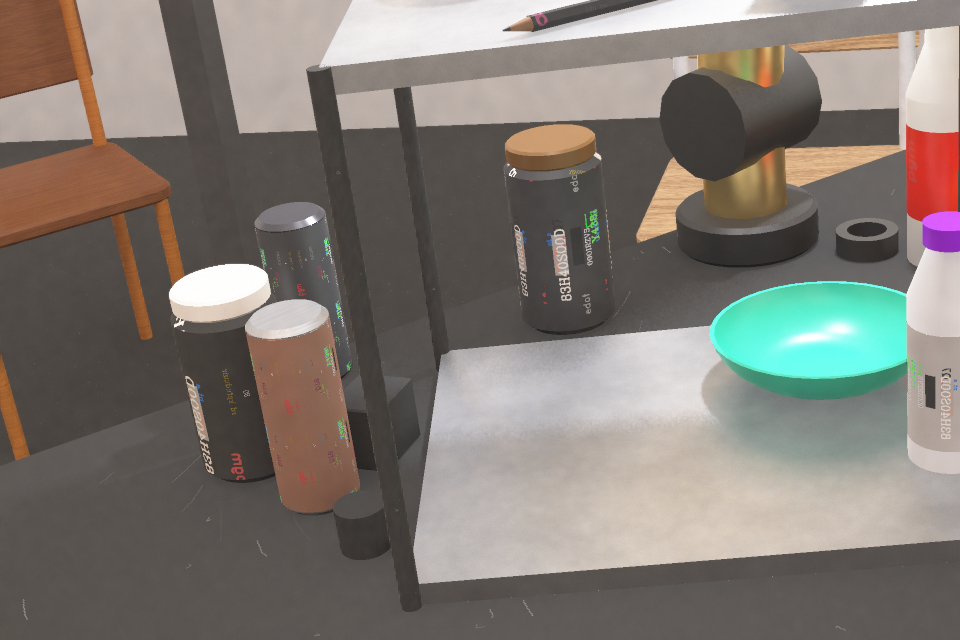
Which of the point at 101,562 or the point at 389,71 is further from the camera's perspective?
the point at 101,562

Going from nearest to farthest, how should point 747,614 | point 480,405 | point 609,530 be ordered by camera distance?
point 747,614 → point 609,530 → point 480,405

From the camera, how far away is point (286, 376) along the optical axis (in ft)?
3.09

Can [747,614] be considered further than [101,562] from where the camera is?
No

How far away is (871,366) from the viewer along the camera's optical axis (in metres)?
1.04

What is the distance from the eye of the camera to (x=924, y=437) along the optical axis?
91.2 centimetres

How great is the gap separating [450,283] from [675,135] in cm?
226.2

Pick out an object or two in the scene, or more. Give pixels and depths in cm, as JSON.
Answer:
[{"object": "jar", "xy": [559, 228], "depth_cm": 114.5}, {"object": "bowl", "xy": [815, 339], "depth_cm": 108.4}]

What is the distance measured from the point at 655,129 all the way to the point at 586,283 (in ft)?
10.63

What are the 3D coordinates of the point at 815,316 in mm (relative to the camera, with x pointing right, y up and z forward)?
(241, 3, 1094)

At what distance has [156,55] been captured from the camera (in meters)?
4.78

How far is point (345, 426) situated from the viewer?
979 millimetres

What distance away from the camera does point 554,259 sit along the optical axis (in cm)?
115.6

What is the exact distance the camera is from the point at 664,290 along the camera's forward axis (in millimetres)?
1242

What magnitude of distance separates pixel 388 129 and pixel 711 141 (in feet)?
11.45

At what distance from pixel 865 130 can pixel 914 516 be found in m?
3.38

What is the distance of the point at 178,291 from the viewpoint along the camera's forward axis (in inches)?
39.55

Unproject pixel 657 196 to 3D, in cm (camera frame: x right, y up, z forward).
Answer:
(29.8, 20.7, 255.5)
